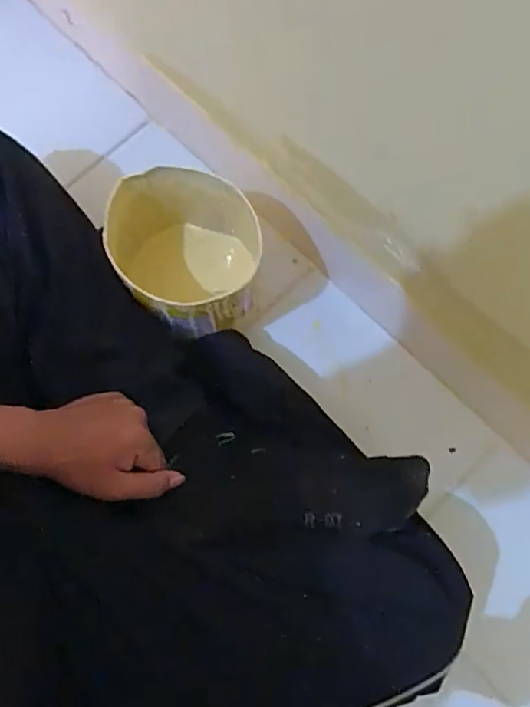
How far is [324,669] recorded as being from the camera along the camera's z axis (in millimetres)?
423

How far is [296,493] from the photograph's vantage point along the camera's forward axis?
0.47 m

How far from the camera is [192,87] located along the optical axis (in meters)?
0.61

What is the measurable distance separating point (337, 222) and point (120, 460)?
1.048 ft

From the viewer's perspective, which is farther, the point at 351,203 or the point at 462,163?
the point at 462,163

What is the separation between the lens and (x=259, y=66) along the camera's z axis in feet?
1.87

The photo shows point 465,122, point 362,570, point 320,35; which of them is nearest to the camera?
point 362,570

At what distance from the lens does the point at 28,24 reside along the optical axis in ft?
2.67

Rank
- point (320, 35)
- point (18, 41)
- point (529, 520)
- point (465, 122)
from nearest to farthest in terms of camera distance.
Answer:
1. point (320, 35)
2. point (529, 520)
3. point (465, 122)
4. point (18, 41)

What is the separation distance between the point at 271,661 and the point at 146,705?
4.07 inches

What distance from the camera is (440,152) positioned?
69.9 cm

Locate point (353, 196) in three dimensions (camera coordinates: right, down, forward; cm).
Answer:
(8.3, -14.7, 53.4)

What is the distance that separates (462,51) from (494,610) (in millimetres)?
591

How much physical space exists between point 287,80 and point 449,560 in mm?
502

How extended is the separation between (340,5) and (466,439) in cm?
45.4

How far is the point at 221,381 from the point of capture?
0.54 meters

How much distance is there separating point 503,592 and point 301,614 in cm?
27.7

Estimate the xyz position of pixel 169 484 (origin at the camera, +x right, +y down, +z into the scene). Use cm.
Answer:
(-8.2, 11.3, 45.6)

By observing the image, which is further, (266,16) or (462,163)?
(462,163)

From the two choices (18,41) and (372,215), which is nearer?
(372,215)

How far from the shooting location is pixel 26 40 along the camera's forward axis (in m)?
0.83

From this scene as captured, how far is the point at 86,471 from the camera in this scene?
434mm

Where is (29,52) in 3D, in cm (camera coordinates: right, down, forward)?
(-35.1, -44.4, 83.9)
